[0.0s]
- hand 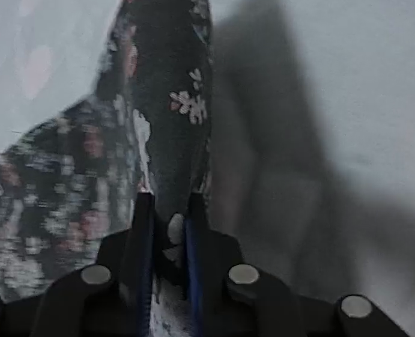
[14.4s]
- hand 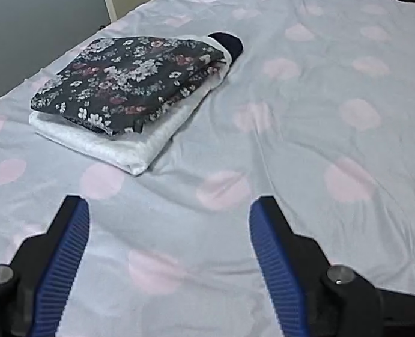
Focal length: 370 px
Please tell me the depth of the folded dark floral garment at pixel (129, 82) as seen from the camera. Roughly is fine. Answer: 610 millimeters.
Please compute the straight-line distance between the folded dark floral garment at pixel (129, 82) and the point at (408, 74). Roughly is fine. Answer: 540 millimeters.
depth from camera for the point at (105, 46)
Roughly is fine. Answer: 714 millimeters.
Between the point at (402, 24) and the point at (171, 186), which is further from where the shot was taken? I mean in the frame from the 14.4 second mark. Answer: The point at (402, 24).
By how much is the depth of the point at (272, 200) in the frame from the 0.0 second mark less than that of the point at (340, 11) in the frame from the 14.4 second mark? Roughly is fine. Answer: 666 millimeters.
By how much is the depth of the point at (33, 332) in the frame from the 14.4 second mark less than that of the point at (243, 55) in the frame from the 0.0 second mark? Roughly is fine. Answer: 149 millimeters.
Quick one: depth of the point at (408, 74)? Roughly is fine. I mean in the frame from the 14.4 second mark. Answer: 640 millimeters.
